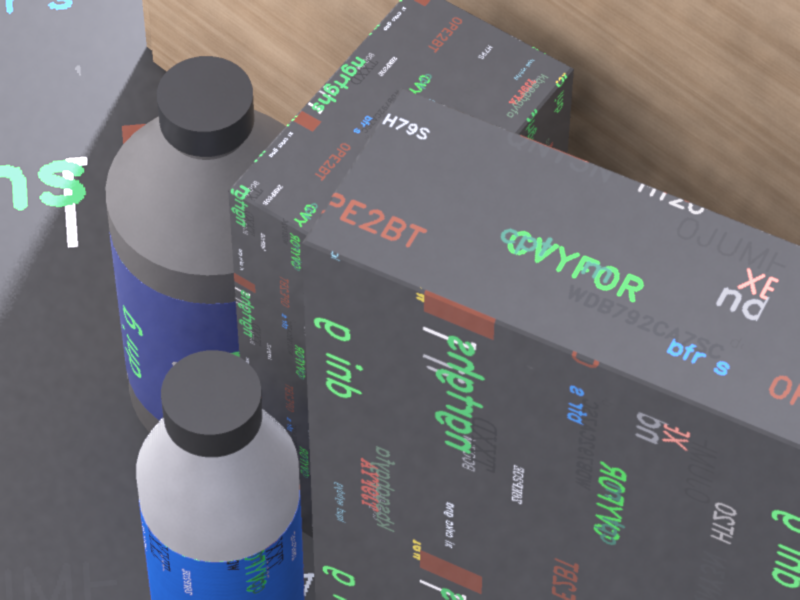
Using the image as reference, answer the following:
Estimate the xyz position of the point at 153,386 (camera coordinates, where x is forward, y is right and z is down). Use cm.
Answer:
(109.4, -8.4, 2.9)

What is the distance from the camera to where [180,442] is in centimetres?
96.6

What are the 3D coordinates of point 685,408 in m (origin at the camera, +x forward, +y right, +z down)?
(0.790, 0.070, 0.027)

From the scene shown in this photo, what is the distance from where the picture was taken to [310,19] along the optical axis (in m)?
1.11

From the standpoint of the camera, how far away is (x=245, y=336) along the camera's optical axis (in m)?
1.02

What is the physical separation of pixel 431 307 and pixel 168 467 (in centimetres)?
19.4

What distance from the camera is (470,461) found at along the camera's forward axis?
0.86 metres

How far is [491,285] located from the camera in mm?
806

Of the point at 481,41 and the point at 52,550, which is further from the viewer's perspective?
the point at 52,550

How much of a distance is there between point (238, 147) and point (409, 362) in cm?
19.7

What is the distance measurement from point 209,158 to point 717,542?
252 millimetres

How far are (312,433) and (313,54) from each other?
26.7 cm

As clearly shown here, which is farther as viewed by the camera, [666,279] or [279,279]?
[279,279]

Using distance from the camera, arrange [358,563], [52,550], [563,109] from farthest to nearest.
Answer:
[52,550]
[563,109]
[358,563]

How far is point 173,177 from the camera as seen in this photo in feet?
3.33

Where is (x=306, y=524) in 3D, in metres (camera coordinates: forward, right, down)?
(1.095, -0.032, 0.076)

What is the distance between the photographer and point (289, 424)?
104.9cm

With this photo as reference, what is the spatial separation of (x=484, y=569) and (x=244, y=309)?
0.490ft

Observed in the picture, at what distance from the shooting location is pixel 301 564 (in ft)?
3.42

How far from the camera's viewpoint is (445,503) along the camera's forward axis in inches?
34.75

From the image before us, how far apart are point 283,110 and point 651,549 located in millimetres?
363

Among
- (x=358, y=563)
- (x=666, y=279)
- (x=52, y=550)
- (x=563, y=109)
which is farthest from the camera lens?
(x=52, y=550)

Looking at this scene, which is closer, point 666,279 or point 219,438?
point 666,279
